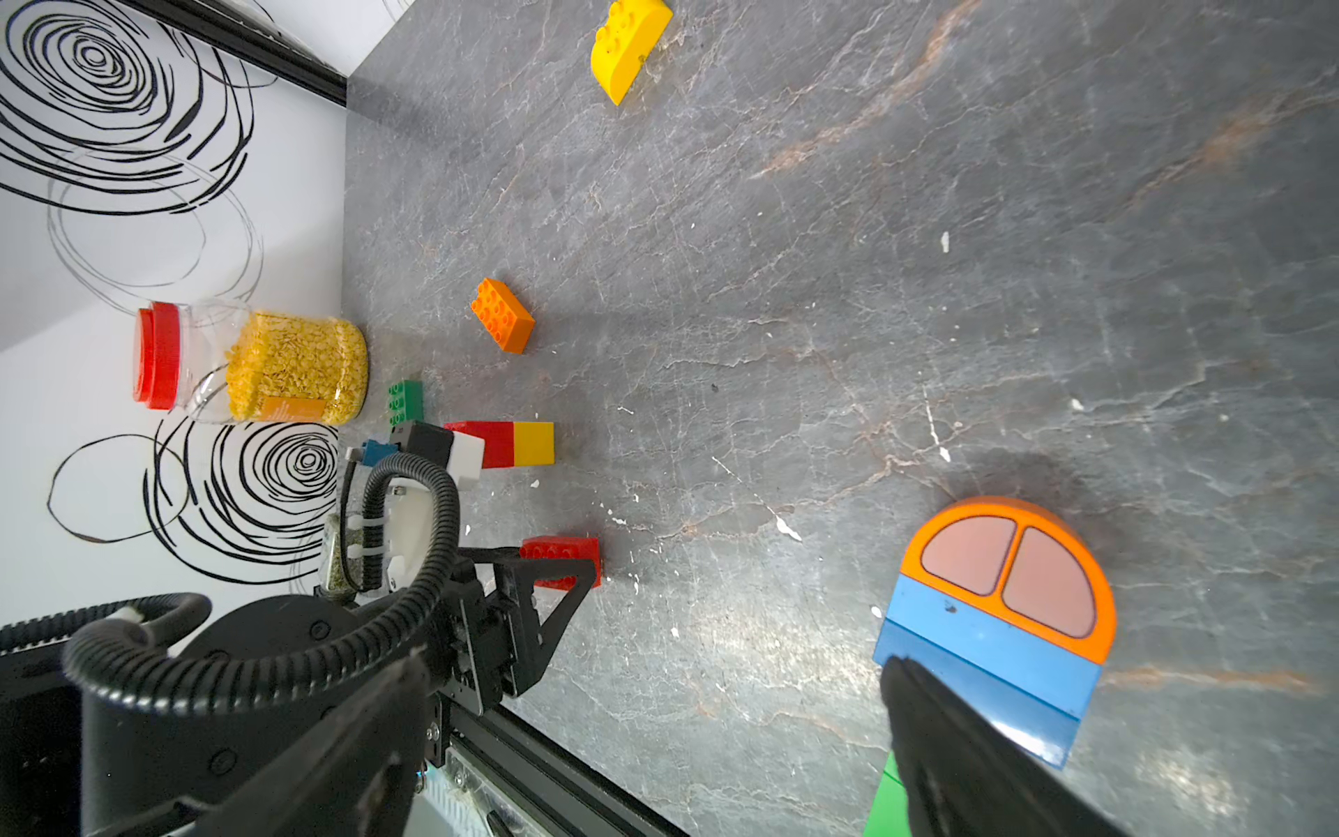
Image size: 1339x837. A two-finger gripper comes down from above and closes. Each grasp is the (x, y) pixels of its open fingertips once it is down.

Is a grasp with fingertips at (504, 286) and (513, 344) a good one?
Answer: No

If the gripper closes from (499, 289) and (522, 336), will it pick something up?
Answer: No

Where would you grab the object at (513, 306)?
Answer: [[508, 354], [529, 303]]

